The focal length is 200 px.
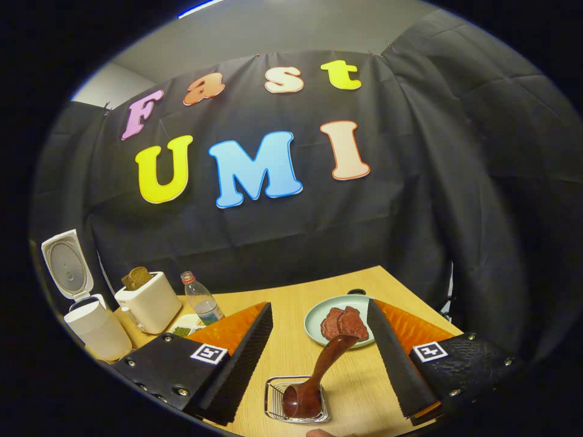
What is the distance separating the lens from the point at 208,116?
726 mm

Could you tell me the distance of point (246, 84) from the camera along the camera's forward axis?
2.403 ft

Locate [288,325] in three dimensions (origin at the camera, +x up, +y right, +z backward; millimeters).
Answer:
(-300, -16, -423)

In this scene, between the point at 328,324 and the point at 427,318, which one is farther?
the point at 328,324

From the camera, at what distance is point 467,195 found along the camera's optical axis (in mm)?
489

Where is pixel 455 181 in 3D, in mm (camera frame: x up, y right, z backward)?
(166, 604, -527)

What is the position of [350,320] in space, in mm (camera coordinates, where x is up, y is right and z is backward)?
(-251, 121, -358)

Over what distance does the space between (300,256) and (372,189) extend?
0.415 meters

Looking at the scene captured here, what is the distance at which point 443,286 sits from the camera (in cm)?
60.7

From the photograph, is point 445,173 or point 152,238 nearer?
point 445,173

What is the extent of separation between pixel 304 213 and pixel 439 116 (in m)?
0.759

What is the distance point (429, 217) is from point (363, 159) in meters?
0.386

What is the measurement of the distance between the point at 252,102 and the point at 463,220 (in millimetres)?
1037

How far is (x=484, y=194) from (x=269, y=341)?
83.9 cm

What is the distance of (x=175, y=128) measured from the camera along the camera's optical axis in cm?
71.2

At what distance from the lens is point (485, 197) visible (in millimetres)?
420

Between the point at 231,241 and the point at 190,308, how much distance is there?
34.2cm

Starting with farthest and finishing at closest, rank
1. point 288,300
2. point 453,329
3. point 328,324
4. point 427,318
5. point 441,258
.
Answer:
1. point 441,258
2. point 288,300
3. point 328,324
4. point 427,318
5. point 453,329

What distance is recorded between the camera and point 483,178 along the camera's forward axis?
419 millimetres

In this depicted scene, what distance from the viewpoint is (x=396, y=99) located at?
2.250 ft

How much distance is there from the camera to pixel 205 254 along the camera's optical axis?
75.3 centimetres

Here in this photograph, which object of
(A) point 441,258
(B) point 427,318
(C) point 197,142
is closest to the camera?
(B) point 427,318

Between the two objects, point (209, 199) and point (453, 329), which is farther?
point (209, 199)
